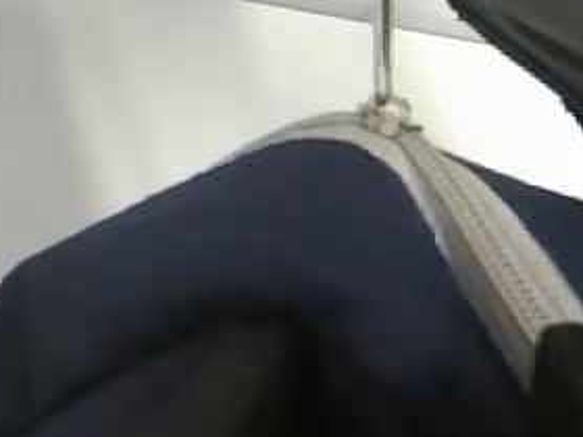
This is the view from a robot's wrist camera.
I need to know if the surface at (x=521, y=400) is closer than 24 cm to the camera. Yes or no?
yes

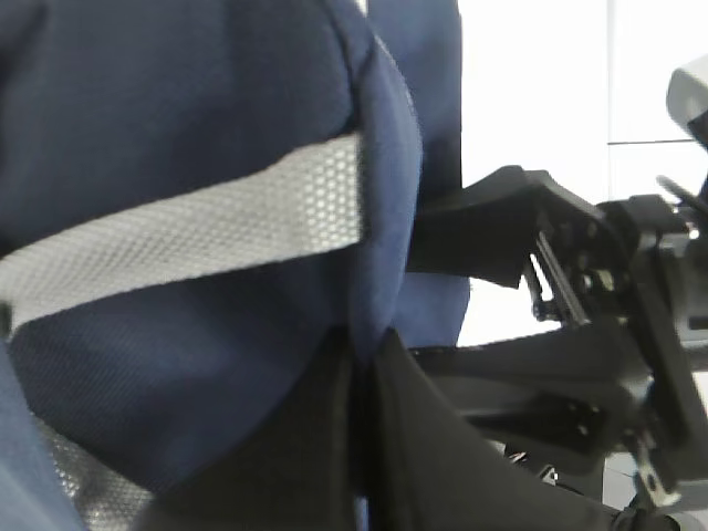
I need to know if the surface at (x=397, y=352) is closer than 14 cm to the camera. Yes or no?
yes

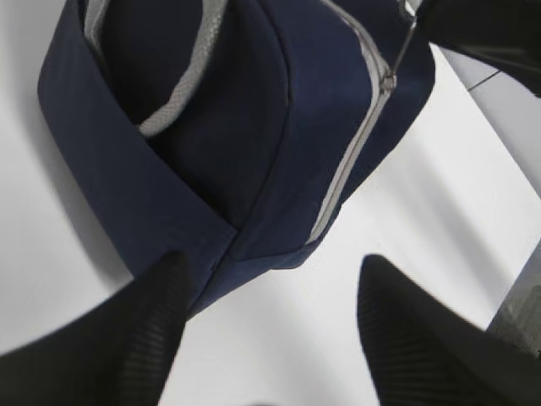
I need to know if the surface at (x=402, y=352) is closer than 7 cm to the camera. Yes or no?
no

